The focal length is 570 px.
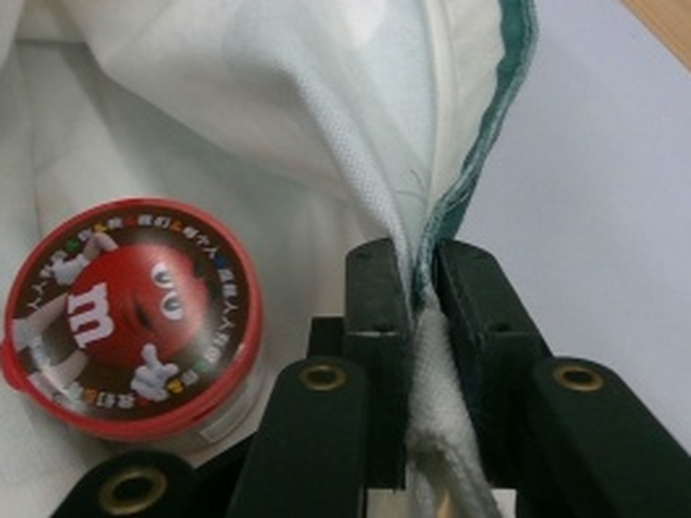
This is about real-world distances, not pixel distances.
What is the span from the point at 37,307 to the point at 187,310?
0.037 meters

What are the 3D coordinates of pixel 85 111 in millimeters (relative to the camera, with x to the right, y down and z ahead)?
(-110, -63, 242)

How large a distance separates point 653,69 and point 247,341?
0.281m

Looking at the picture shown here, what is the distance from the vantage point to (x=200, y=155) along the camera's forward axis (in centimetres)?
24.4

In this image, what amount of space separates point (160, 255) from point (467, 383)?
9.8cm

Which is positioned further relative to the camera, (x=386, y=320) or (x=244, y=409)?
(x=244, y=409)

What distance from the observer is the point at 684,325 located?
247mm

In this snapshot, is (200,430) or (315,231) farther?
(315,231)

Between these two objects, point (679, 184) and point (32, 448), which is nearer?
point (32, 448)

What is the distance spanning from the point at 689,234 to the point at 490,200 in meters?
0.099

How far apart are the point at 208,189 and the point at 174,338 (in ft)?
0.360

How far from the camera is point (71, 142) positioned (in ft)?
0.777

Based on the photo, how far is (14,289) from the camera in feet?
0.485

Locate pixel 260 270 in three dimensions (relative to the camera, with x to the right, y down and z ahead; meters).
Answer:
(-0.034, 0.005, 0.233)

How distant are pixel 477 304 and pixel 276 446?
1.57 inches

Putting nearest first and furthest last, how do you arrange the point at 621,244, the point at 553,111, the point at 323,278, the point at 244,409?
the point at 244,409 → the point at 323,278 → the point at 621,244 → the point at 553,111

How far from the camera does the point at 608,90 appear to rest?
11.64 inches

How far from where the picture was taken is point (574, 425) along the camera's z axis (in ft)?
0.204

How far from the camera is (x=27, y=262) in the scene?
0.151m

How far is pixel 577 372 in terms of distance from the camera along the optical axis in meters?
0.072

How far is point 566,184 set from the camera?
10.60 inches

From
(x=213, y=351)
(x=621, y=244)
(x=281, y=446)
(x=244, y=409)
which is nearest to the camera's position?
(x=281, y=446)

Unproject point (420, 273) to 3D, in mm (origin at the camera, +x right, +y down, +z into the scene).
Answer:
(15, 3, 113)
